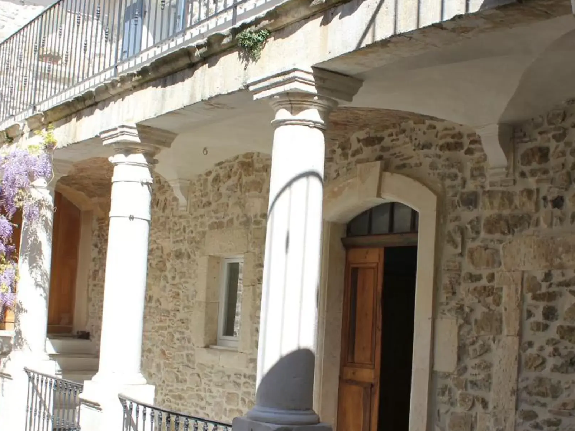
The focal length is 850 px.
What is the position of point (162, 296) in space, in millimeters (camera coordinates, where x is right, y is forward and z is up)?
(-1515, 10258, -982)

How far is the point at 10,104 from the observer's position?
10.0 m

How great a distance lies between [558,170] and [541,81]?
0.68 m

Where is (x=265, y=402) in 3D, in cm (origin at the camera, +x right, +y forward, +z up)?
(-13, 483, -107)

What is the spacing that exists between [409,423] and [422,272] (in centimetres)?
125

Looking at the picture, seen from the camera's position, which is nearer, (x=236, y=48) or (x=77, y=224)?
(x=236, y=48)

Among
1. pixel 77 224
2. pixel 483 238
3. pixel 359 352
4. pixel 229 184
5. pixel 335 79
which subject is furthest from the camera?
pixel 77 224

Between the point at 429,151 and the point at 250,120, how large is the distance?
158 cm

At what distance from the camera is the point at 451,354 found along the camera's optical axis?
6.45m

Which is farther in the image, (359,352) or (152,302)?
(152,302)

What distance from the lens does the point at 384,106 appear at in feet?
19.5

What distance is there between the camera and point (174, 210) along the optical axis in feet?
33.8

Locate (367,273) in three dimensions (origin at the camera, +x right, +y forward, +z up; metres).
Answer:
(0.72, 7.70, -0.53)

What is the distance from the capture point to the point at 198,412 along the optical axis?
9.35 metres

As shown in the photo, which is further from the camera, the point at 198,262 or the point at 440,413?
the point at 198,262

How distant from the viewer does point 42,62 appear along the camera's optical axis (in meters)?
9.67

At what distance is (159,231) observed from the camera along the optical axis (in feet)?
34.6

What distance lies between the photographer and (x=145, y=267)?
7.12 meters

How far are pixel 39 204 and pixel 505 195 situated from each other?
4.95 m

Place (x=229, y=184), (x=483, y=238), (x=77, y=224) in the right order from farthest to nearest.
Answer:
(x=77, y=224) → (x=229, y=184) → (x=483, y=238)

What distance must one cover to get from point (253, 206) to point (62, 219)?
546cm

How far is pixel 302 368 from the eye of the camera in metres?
4.84

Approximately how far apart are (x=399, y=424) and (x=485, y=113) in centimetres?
356
